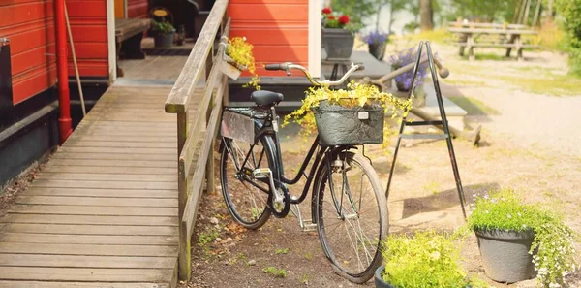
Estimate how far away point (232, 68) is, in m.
7.402
